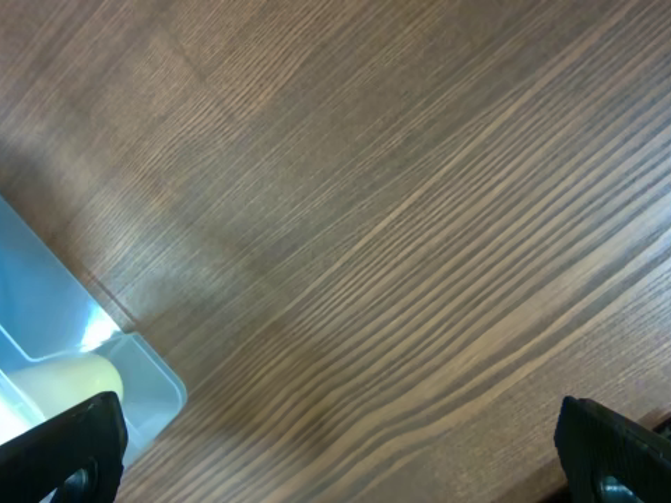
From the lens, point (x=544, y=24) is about 28.2 centimetres away.
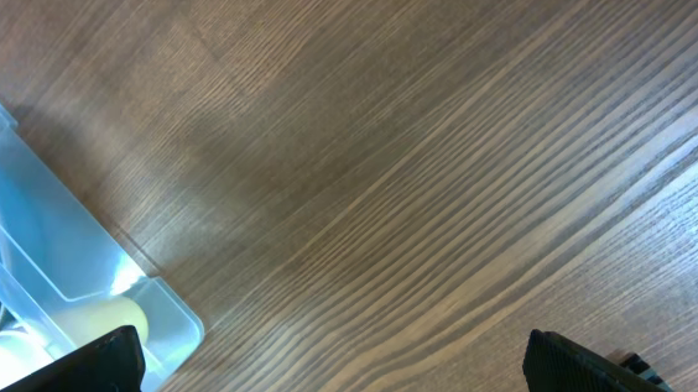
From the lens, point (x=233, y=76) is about 33.8 centimetres away.
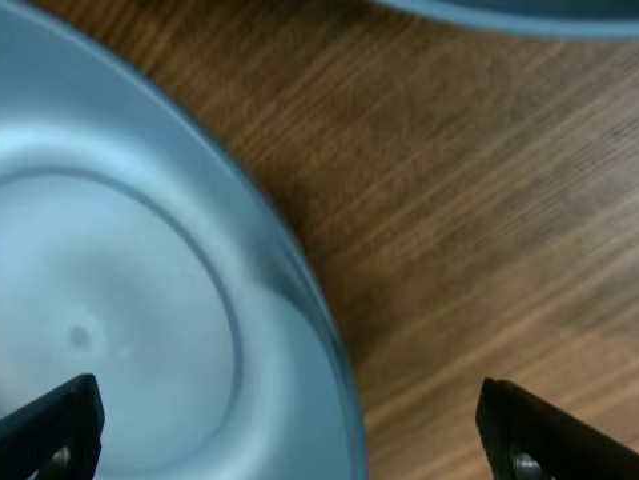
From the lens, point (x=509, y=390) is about 8.6 centimetres away.
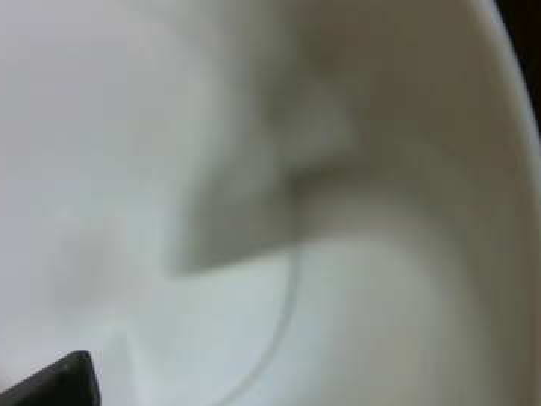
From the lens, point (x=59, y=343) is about 14.6 centimetres away.
